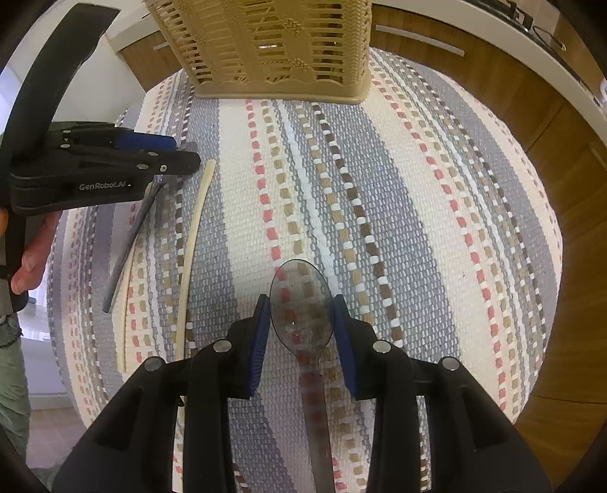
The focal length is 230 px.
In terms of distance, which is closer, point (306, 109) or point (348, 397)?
point (348, 397)

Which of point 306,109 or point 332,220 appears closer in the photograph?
point 332,220

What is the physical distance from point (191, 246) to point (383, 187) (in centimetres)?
13.6

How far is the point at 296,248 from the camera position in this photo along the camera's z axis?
14.0 cm

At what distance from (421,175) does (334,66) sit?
4.20 inches

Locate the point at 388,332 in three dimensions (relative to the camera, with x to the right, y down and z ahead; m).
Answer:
(0.049, 0.049, 0.120)

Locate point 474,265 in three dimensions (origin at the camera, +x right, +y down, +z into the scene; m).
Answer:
(0.113, 0.012, 0.122)

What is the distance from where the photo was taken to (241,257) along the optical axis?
143 millimetres

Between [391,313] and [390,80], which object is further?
[390,80]

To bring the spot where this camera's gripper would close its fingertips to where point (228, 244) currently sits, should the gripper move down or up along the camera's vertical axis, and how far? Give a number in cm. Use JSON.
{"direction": "up", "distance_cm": 3.8}

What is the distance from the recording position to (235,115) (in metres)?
0.184

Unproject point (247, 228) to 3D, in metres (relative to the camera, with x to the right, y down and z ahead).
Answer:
(-0.035, -0.012, 0.148)

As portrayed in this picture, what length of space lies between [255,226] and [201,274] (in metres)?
0.048

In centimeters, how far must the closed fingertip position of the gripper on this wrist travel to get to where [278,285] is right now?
2.1

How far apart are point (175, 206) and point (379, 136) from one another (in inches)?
6.58

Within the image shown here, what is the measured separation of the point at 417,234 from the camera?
134 millimetres

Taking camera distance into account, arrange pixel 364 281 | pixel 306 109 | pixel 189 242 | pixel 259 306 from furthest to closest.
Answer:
pixel 306 109, pixel 189 242, pixel 364 281, pixel 259 306

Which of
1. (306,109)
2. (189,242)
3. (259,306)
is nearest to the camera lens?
(259,306)

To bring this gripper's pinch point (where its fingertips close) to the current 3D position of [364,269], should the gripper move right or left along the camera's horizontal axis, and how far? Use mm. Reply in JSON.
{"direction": "right", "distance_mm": 35}

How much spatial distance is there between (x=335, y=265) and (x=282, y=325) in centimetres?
4.6

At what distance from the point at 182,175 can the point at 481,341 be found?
9.99 inches

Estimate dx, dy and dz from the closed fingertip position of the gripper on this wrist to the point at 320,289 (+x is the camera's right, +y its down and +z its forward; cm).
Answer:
(0.9, -1.2, 0.3)

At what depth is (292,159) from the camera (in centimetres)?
16.0

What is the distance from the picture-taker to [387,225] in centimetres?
13.8

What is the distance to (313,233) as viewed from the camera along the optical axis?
14.1 cm

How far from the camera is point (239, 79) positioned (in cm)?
17.0

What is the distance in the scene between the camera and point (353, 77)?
0.146 meters
